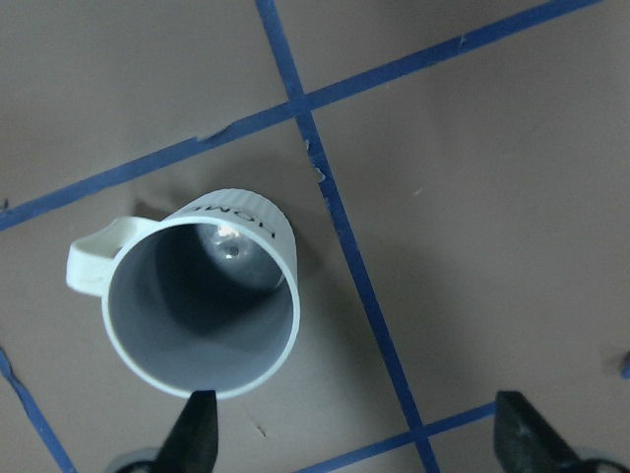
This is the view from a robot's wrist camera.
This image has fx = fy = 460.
**How far should I advance the hand so its fingertips are level with the cup (cm)?**
9.6 cm

**Relative to my fingertips, how far to the side is the cup (cm)?**
left 8.1 cm

**Please report the up or down distance, in the wrist camera image, between the gripper's pointing line and the cup. Report lengths in cm.**
up 2.1 cm

